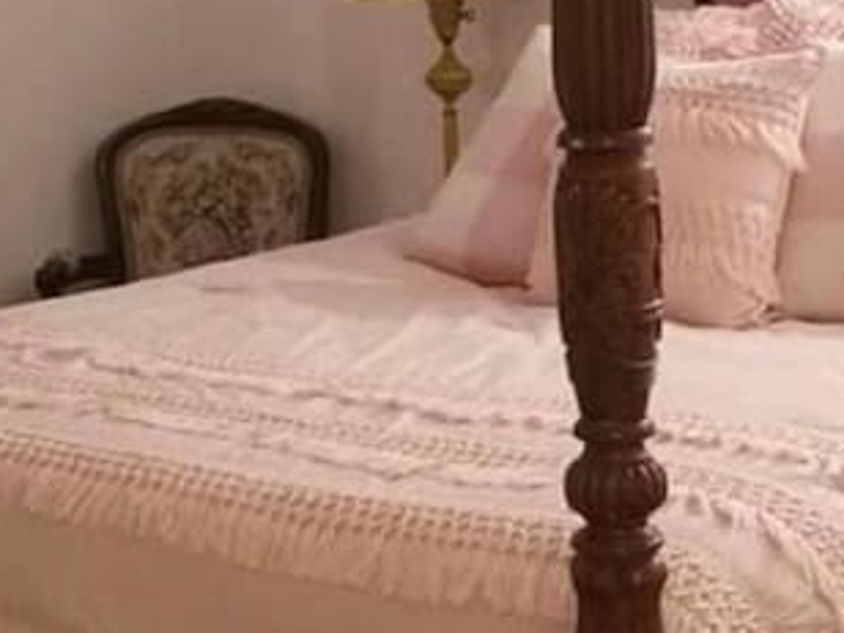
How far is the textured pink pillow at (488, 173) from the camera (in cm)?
373.2
